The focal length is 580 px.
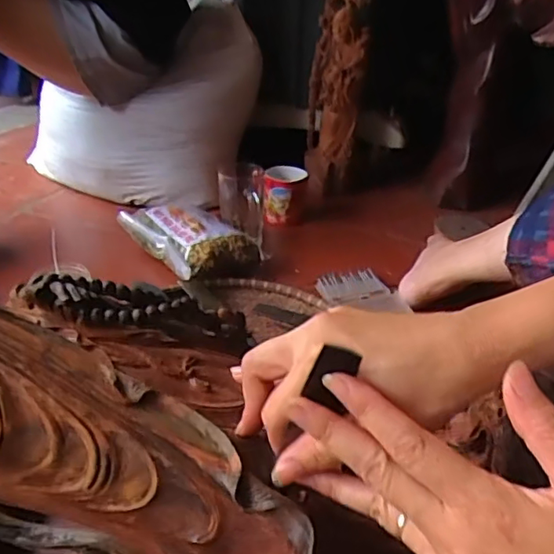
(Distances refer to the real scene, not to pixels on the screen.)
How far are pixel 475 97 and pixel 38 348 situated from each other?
915 millimetres

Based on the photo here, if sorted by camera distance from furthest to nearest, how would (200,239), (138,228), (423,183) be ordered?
1. (423,183)
2. (138,228)
3. (200,239)

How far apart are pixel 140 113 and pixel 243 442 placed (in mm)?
858

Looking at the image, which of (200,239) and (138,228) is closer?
(200,239)

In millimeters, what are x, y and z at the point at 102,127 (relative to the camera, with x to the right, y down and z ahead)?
(-319, -273, 1058)

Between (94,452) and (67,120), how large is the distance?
91.4 cm

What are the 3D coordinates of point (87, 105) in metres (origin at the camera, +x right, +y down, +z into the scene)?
(-0.343, -0.310, 1.049)

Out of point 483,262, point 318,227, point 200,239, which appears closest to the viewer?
point 483,262

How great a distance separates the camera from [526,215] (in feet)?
2.192

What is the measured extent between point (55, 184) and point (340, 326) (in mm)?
1069

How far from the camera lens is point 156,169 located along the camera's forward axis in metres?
1.059

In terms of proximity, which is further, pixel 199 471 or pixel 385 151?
pixel 385 151

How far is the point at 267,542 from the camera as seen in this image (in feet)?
1.009

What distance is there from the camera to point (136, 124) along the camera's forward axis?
105.6cm

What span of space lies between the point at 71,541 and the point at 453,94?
0.996m

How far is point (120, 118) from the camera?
1.048 meters

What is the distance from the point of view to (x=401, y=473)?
25.0 cm

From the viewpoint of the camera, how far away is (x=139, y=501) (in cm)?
31.8

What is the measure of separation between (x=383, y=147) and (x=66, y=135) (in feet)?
2.038

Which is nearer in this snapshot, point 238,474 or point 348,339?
point 348,339

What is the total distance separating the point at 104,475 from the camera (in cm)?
31.7

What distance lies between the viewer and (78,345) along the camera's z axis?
1.169ft

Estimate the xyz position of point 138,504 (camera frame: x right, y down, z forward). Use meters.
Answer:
(-0.076, 0.125, 0.318)
